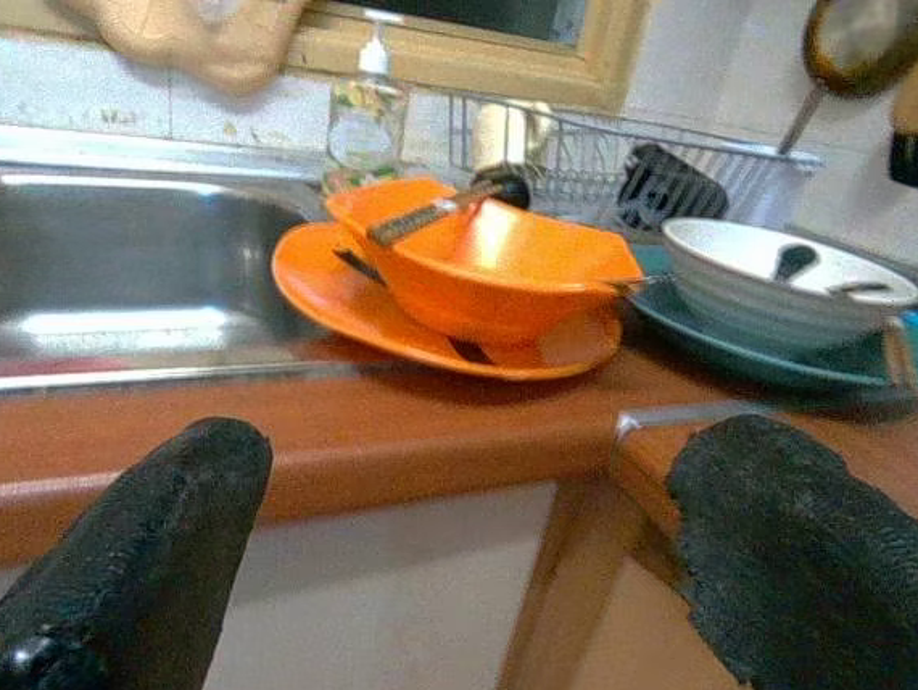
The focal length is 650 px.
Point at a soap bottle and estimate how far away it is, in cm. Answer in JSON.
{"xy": [368, 103], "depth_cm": 62.1}
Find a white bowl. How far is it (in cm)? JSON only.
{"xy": [740, 302], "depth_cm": 39.3}
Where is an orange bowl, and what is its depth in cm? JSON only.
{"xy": [479, 253], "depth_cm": 45.2}
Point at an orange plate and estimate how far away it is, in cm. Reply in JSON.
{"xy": [327, 290], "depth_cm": 39.4}
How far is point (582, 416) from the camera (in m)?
0.338
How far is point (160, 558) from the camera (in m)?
0.066
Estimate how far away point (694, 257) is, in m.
0.406
